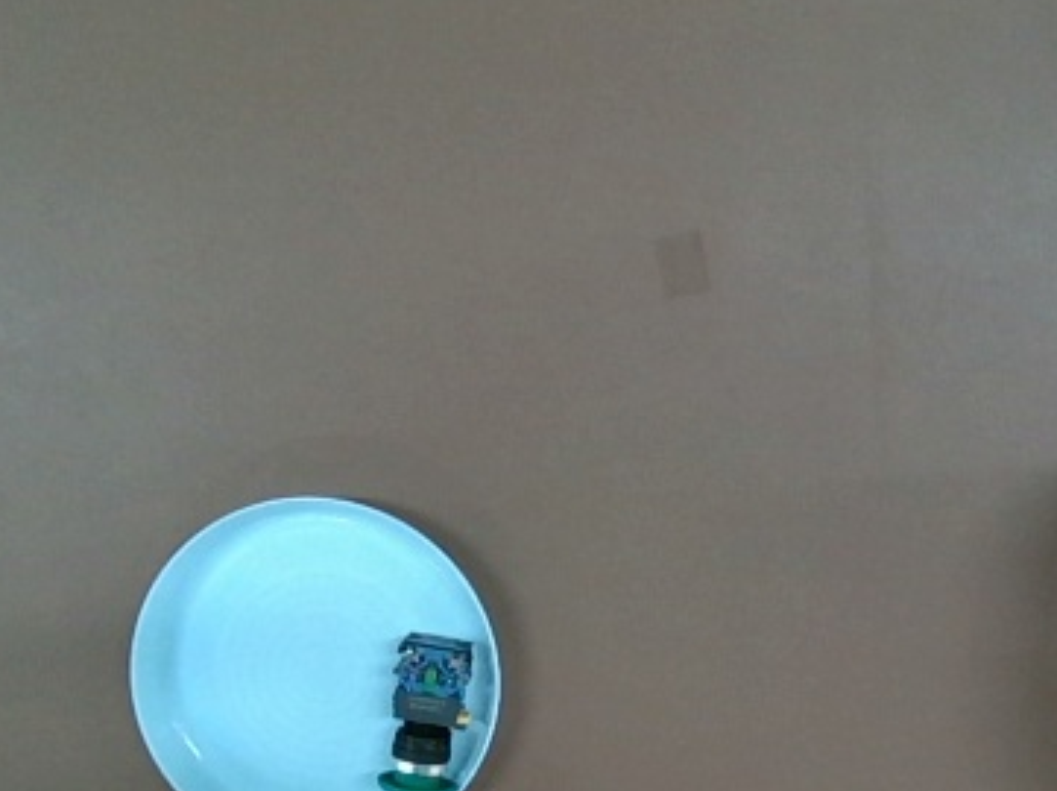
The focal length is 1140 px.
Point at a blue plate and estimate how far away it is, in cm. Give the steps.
Pixel: (241, 704)
Endpoints: (130, 678), (502, 678)
Apparent size = 502 - 130 = 372 px
Actual size: about 18.6 cm
Distance from the camera = focal length * actual size / apparent size = 1140 * 18.6 / 372 = 57.0 cm
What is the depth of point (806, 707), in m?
0.590
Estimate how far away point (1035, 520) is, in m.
0.578
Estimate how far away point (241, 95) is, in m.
0.549
